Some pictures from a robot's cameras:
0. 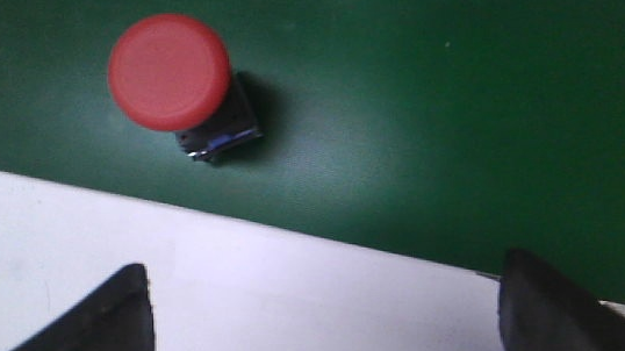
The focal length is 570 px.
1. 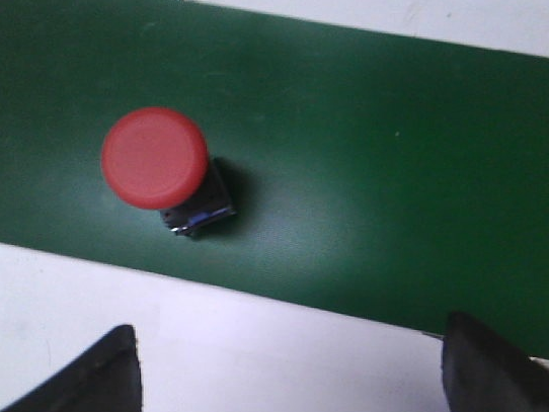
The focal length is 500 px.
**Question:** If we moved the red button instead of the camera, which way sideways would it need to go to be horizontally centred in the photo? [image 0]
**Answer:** right

